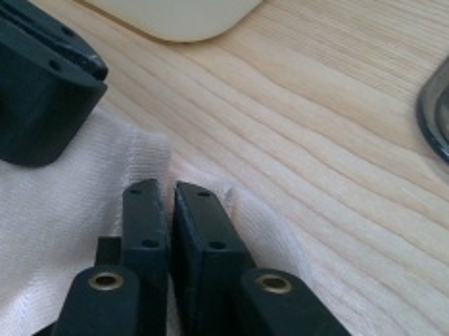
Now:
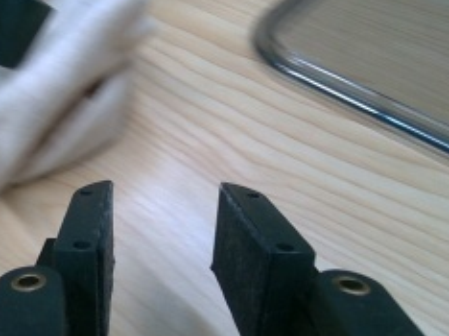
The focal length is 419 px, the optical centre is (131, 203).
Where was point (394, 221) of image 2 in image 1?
out of view
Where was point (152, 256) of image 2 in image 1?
out of view
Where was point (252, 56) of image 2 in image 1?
[421, 150]
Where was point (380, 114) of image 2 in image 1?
out of view
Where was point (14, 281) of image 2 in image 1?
on the gripper
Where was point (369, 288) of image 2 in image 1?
on the gripper
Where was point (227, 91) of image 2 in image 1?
[395, 211]
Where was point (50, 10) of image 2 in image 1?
moved
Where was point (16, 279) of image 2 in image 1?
on the gripper
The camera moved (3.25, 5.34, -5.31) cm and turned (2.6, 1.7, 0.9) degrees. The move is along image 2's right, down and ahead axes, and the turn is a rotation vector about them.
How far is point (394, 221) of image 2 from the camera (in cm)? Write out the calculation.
In image 1: out of view, so can't triangulate
Estimated depth ~ 13.6 cm
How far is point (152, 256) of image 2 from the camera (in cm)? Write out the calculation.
In image 1: out of view, so can't triangulate
Estimated depth ~ 13.5 cm
